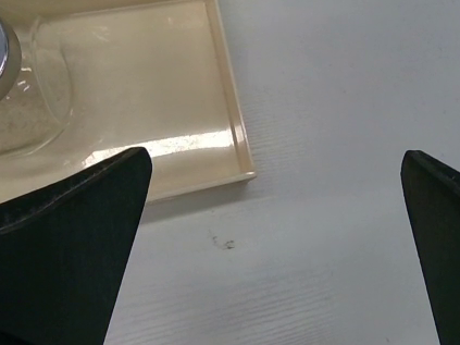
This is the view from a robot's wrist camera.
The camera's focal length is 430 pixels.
Please say whether the jar at 9,83 lies to the right of the robot's hand.
no
How far ahead of the fingertips is the jar at 9,83, measured along the gripper's pointing direction in cm? A rough figure will do. Spell it out.
seven centimetres
